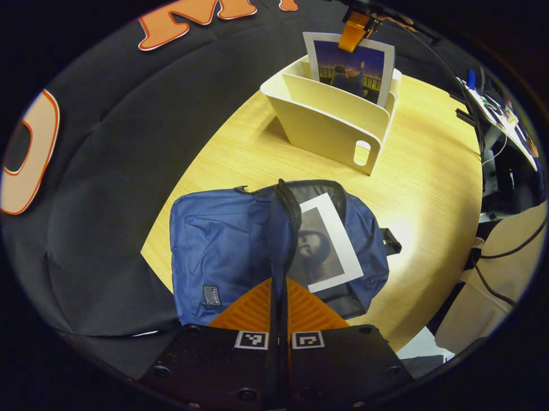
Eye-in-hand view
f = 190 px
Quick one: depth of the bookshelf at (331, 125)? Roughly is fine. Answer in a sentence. The distance between the camera and the bookshelf at (331, 125) comes out to 10 inches.
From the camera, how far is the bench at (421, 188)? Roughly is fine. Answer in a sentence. By my estimate, the bench at (421, 188) is 12 inches from the camera.
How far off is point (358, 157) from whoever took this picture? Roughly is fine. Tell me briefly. Point (358, 157) has a depth from the camera of 14 inches.
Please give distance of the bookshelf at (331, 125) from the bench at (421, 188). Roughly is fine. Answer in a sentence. A straight line from the bookshelf at (331, 125) to the bench at (421, 188) would be 10 inches long.
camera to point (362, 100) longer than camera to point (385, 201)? No.
